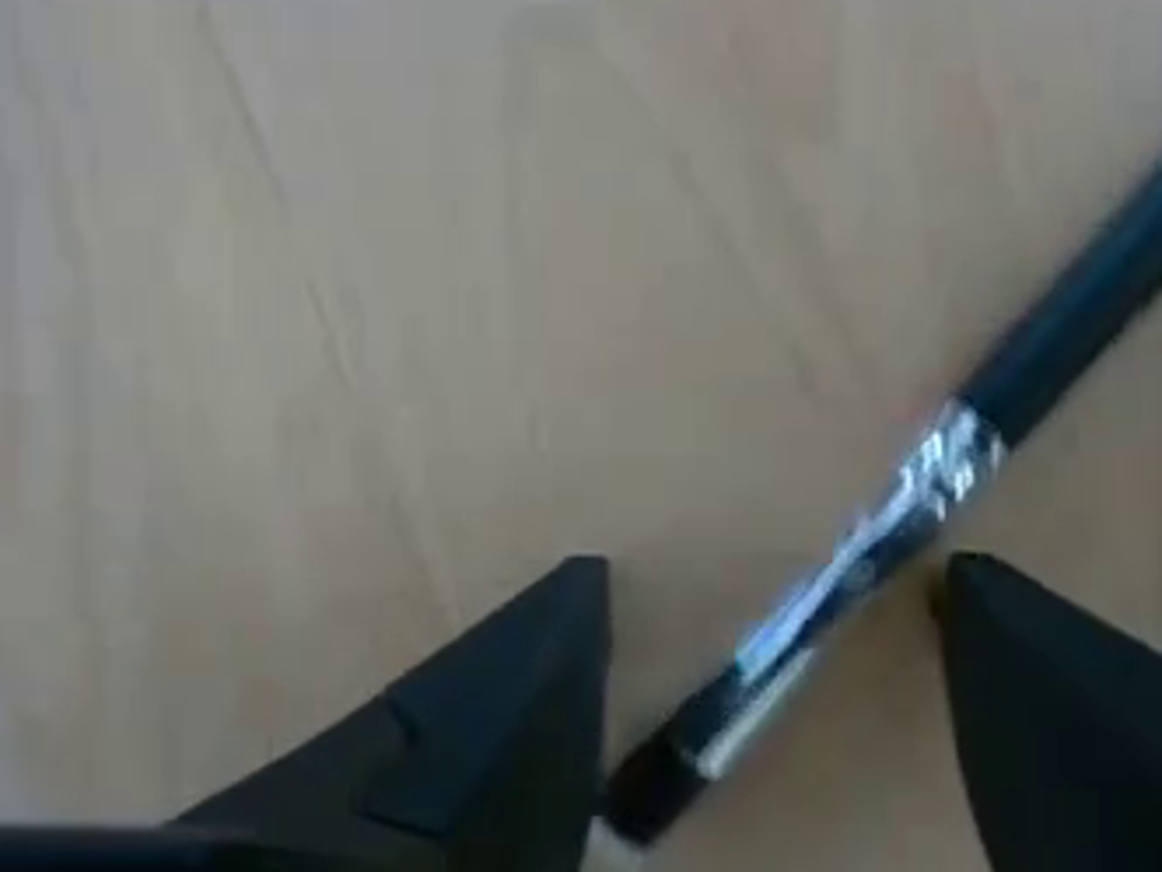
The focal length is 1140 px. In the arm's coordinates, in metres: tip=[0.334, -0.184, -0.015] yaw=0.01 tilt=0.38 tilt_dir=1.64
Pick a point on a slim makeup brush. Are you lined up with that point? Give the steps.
Slim makeup brush: pixel (1083, 306)
Going straight down, the gripper lands at: (780, 618)
Offset right in the image ≈ 0.026 m
Offset up in the image ≈ 0.029 m
Image right, in the arm's axes = (cos(yaw), sin(yaw)) = (cos(0.01), sin(0.01)) = (1.000, 0.010)
Image up, in the arm's axes = (-sin(yaw), cos(yaw)) = (-0.010, 1.000)
Move = offset right * image right + offset up * image up = 0.026 * (1.000, 0.010) + 0.029 * (-0.010, 1.000) = (0.026, 0.029) m
New position = tip + move = (0.334, -0.184) + (0.026, 0.029) = (0.360, -0.155) m
Length of the move = sqrt(0.026^2 + 0.029^2) = 0.039 m
Lined up (within 0.02 m)? 0.039 >= 0.02, so no
